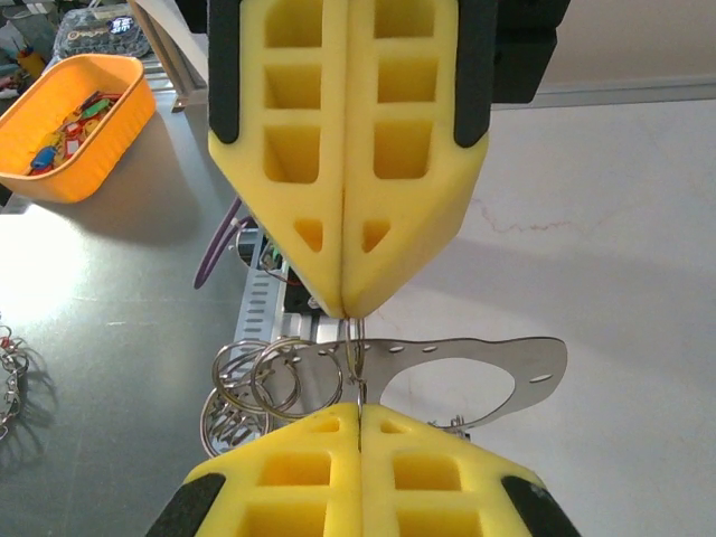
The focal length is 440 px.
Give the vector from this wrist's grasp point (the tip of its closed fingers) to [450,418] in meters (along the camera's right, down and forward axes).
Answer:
(0.084, 0.102, 0.301)

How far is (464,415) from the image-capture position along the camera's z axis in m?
0.395

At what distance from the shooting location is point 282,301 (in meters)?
0.476

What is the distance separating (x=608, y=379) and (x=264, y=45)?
42.7cm

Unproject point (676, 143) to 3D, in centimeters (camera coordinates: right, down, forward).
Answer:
(39.1, -15.2, 53.1)

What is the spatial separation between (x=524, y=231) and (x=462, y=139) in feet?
1.476

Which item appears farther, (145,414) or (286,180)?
(145,414)

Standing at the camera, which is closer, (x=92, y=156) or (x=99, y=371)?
(x=99, y=371)

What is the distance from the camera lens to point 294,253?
7.7 centimetres

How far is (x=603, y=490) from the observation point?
13.85 inches

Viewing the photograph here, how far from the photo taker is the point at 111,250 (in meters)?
0.541

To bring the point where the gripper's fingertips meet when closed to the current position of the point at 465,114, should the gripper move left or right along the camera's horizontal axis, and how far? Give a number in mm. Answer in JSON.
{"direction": "right", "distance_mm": 17}

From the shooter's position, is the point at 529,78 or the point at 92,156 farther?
the point at 92,156

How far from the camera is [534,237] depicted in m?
0.484

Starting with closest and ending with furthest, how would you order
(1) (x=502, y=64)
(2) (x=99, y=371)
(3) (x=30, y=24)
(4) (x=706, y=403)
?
(1) (x=502, y=64) < (4) (x=706, y=403) < (2) (x=99, y=371) < (3) (x=30, y=24)

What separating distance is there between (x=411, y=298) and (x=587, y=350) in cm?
17.5

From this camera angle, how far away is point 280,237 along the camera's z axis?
7.7cm

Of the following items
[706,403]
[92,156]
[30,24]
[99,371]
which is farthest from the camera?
[30,24]

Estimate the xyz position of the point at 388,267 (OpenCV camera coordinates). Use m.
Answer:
(0.006, 0.000, 0.077)

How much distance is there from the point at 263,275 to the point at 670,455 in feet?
1.365

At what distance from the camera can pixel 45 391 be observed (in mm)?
451

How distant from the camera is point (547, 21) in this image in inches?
4.47

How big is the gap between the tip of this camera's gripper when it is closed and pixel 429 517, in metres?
0.036

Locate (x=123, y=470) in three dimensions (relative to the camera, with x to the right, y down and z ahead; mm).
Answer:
(-214, 186, 401)

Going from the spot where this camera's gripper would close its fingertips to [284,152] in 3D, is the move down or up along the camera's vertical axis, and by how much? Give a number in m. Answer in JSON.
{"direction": "up", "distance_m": 0.055}

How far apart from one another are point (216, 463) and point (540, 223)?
19.29 inches

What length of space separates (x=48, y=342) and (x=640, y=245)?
65.2cm
